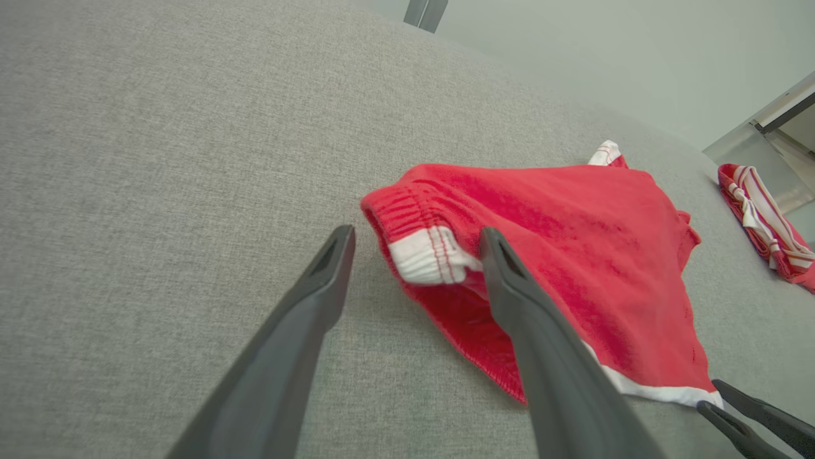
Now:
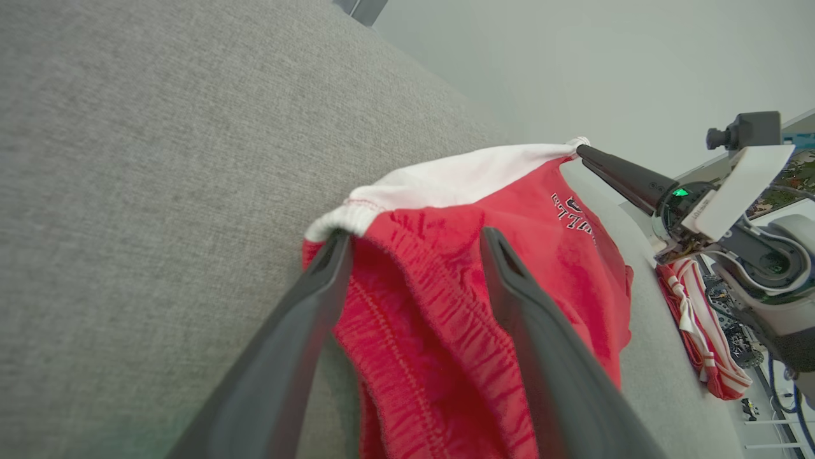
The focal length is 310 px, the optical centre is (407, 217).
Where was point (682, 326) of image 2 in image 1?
[746, 224]
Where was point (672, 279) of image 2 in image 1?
[732, 186]
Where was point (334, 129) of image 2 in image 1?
[435, 88]
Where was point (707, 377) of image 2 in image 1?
[775, 263]
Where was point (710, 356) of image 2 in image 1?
[774, 242]
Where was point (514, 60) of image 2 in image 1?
[556, 33]
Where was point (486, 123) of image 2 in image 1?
[531, 80]
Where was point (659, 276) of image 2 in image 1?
[720, 187]
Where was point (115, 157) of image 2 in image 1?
[359, 102]
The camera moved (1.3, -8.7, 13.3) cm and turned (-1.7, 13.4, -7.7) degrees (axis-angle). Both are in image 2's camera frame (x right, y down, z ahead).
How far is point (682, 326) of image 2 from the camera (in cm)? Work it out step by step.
In image 1: (746, 224)
Lens distortion: too large to triangulate
Depth by eye ≈ 37.8 cm
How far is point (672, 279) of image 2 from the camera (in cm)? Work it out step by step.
In image 1: (732, 186)
Lens distortion: too large to triangulate
Depth by eye ≈ 40.5 cm
